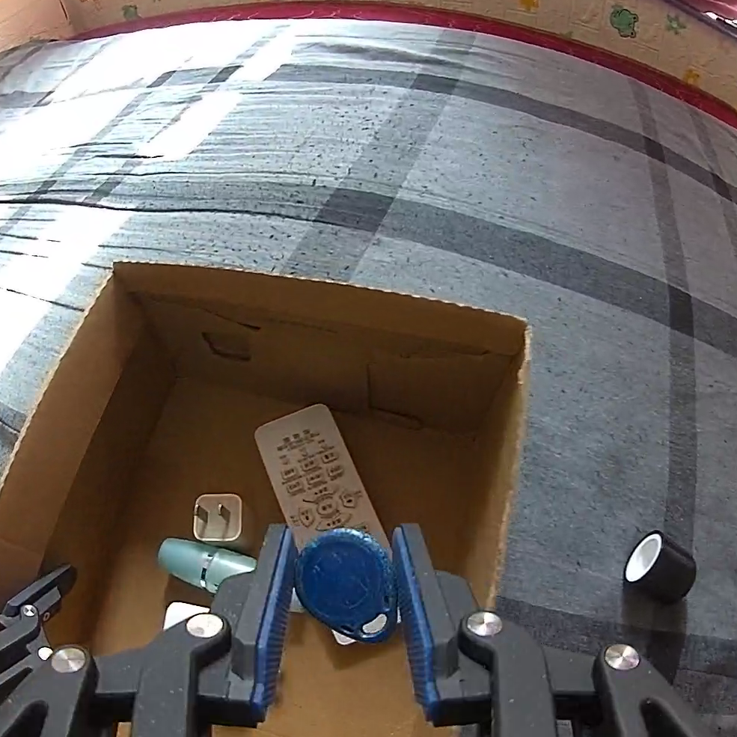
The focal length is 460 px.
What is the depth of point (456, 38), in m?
0.531
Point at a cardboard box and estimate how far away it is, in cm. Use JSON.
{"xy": [179, 361], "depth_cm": 29.1}
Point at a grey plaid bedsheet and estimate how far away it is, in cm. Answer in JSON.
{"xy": [699, 384], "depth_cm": 29.0}
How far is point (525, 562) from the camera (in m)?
0.248
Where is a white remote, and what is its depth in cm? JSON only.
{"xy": [304, 453], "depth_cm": 25.8}
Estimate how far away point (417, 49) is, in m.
0.517
